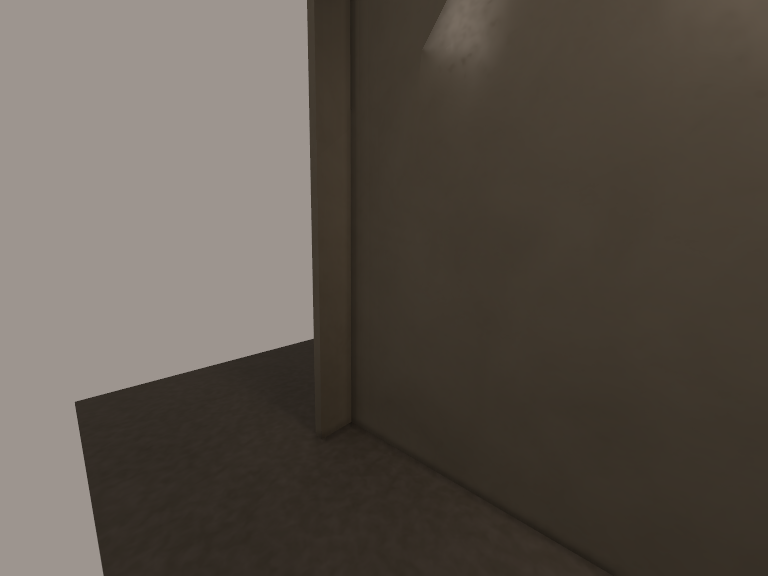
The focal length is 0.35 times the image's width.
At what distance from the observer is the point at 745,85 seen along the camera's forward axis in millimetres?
626

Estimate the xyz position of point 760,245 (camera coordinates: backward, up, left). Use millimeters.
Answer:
(-633, 92, -815)

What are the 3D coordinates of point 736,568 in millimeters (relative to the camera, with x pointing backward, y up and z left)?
(-701, -672, -845)

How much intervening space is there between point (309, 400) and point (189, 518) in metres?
0.842

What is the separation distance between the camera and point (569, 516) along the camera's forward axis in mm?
932

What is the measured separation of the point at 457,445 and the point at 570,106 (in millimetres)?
1228

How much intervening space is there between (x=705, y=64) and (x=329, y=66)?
4.094 feet

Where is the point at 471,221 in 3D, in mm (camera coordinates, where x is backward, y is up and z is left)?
(-1056, 240, -316)

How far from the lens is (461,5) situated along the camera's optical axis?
1008 mm

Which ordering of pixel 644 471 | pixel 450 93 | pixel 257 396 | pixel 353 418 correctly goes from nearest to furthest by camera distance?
pixel 644 471
pixel 450 93
pixel 353 418
pixel 257 396

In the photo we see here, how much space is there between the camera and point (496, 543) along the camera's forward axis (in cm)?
96.0

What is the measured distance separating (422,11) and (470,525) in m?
1.885

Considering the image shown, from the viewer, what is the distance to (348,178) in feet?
4.706

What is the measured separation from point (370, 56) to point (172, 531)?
1.980m

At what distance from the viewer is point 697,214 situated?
0.689 metres

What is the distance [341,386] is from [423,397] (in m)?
0.478

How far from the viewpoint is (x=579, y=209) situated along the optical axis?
840mm

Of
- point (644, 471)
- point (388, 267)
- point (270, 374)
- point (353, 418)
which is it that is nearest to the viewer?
point (644, 471)

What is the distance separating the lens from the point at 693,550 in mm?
748

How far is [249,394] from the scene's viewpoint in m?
1.905

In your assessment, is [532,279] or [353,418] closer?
[532,279]

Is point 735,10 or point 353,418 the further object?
point 353,418

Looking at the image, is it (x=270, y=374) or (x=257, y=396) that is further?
(x=270, y=374)
